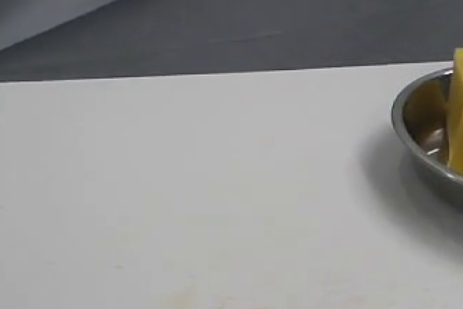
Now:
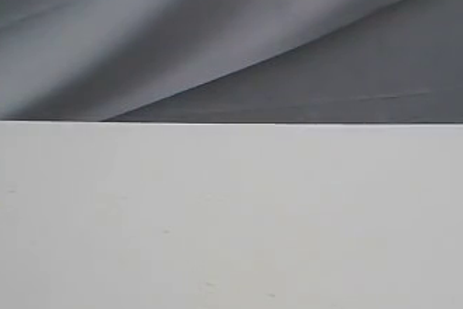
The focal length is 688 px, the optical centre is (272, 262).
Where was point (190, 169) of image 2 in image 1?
[22, 134]
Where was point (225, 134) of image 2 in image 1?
[59, 92]
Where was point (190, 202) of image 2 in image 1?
[23, 172]
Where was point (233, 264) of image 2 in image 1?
[75, 237]
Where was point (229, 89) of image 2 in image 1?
[69, 38]
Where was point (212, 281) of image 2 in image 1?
[52, 258]
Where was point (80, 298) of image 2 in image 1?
out of view
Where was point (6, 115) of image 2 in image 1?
out of view
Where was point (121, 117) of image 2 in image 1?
out of view
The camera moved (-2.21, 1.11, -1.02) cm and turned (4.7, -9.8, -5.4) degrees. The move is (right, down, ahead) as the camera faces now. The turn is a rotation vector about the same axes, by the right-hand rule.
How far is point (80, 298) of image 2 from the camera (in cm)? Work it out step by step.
Same point in image 1: out of view, so can't triangulate
Depth by eye ≈ 44.3 cm
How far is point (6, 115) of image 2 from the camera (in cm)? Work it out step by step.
Same point in image 1: out of view, so can't triangulate
Depth by eye ≈ 114.2 cm
